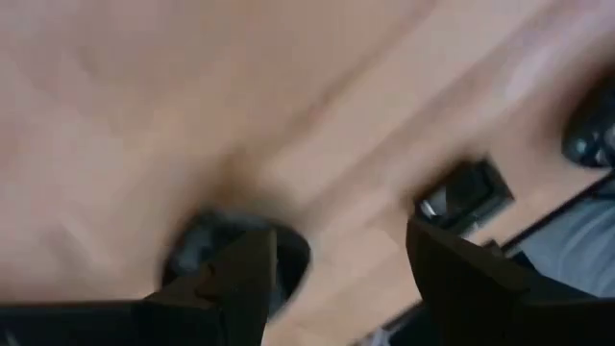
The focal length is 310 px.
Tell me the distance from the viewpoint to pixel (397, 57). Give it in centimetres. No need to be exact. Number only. 15
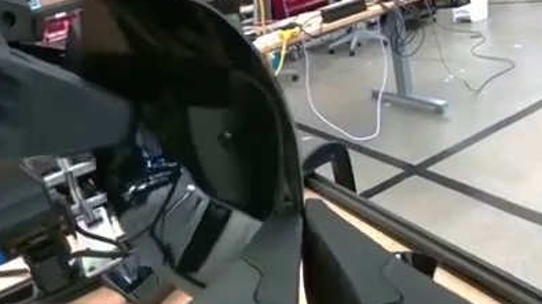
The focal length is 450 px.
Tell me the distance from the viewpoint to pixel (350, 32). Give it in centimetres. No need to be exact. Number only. 514
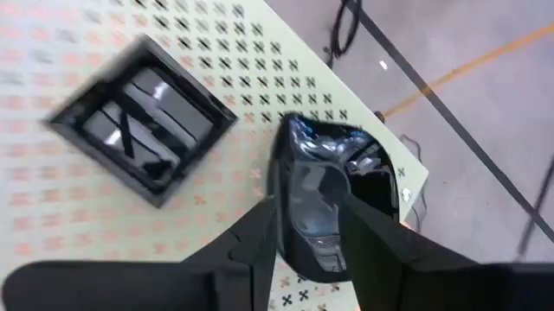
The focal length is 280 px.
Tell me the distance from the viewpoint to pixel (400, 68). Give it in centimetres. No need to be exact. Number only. 134
